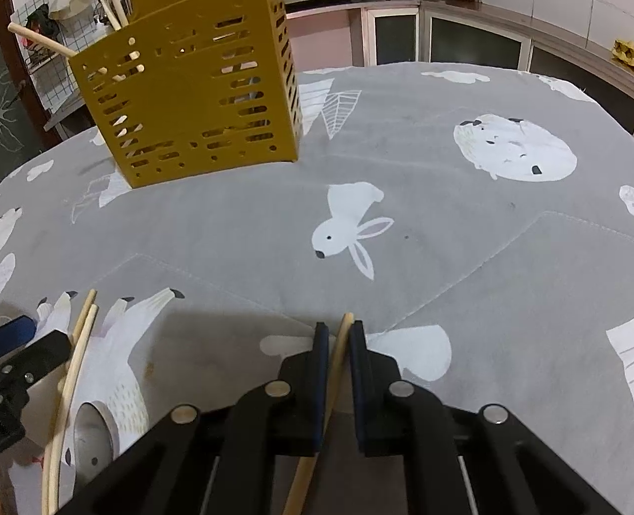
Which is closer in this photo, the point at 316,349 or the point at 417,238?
the point at 316,349

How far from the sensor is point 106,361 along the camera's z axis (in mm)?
130

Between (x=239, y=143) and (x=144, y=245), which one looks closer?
(x=144, y=245)

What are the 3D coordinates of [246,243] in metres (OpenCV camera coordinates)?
(-0.039, -0.008, 0.166)

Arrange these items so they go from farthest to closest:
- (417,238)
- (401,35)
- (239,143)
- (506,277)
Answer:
(401,35) → (239,143) → (417,238) → (506,277)

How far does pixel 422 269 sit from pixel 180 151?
0.186 metres

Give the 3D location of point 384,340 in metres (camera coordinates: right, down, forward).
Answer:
(0.028, 0.035, 0.123)

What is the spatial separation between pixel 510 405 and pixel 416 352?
4.7 centimetres

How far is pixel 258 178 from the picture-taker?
0.657ft

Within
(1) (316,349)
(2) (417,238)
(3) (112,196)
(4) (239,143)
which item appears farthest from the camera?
(3) (112,196)

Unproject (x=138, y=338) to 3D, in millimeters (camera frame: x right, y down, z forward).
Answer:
(-94, 42, 137)

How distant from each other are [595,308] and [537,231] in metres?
0.057

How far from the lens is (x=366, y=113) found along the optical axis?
0.232 meters

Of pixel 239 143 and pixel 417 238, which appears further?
pixel 239 143

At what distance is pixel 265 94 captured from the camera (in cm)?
17.2

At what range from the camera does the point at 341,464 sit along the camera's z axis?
9.5 cm

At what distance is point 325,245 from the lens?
157 millimetres

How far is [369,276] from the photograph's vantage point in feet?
0.467

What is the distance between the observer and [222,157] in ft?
0.684

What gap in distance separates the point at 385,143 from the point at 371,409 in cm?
18.1

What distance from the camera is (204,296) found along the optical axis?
5.83 inches

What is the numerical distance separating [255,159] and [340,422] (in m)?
0.178

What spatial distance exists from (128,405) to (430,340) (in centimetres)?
14.4
